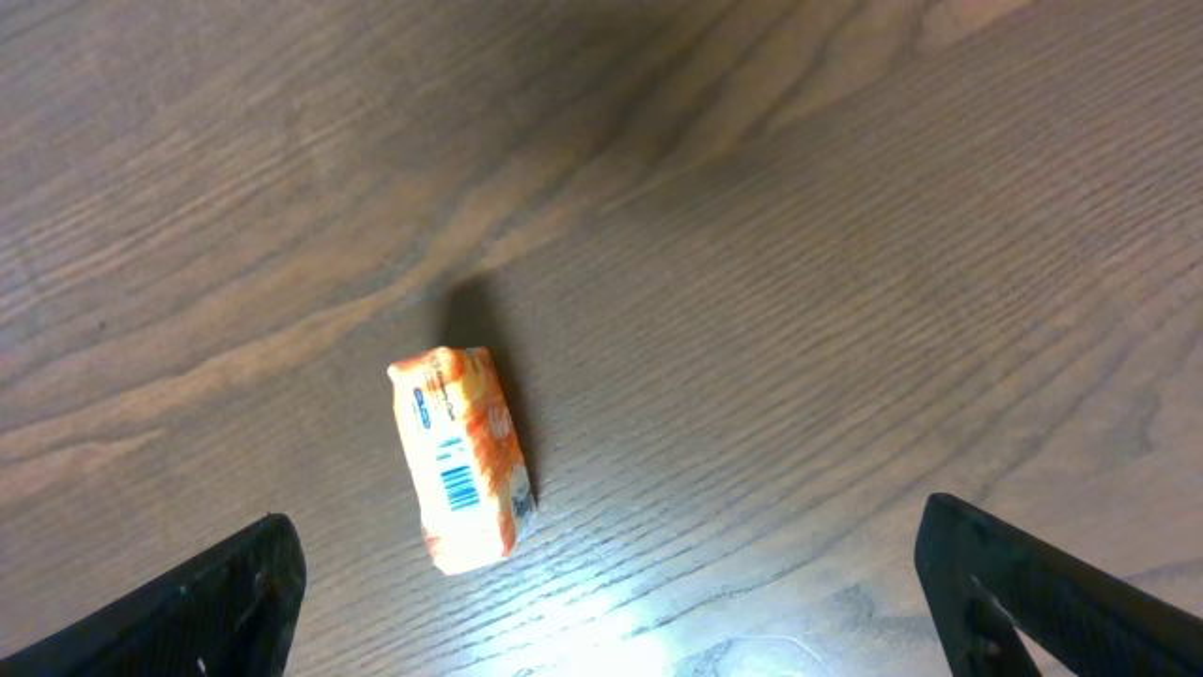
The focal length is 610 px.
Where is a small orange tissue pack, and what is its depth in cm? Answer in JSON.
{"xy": [465, 461], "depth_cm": 20.5}
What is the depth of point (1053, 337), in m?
0.241
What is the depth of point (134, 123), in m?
0.274
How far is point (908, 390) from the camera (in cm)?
24.5
